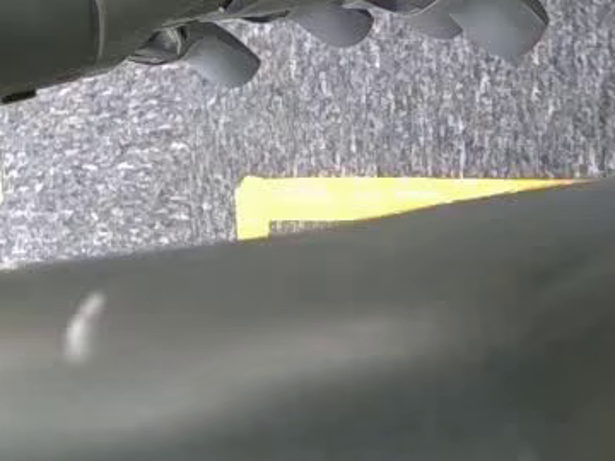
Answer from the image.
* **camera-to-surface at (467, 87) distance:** 64.1 cm
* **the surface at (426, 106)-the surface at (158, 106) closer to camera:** the surface at (426, 106)
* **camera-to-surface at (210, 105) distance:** 77.5 cm
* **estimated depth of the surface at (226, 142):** 77.3 cm
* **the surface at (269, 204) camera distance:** 75.9 cm
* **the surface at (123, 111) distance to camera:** 83.3 cm
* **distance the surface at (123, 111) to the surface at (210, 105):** 11.9 cm
